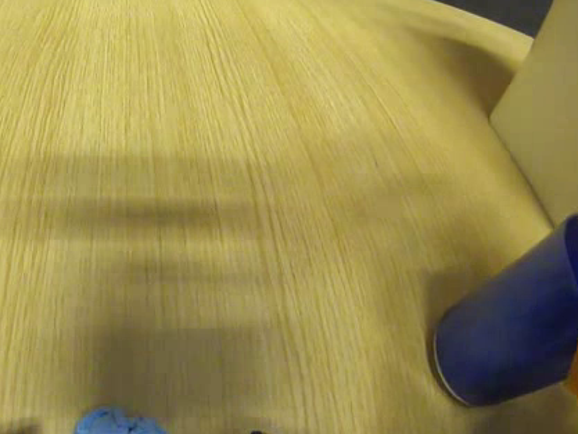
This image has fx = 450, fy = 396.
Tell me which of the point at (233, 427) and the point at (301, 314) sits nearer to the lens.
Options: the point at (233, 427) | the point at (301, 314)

the point at (233, 427)

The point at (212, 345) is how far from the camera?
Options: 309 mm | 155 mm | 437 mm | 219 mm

155 mm

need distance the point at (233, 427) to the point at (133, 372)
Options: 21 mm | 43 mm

43 mm

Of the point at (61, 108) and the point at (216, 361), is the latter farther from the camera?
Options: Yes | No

No

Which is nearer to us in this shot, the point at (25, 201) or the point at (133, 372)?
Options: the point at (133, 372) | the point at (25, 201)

the point at (133, 372)

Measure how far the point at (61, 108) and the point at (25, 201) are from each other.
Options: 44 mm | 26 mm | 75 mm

75 mm

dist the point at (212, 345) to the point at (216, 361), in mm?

7 mm

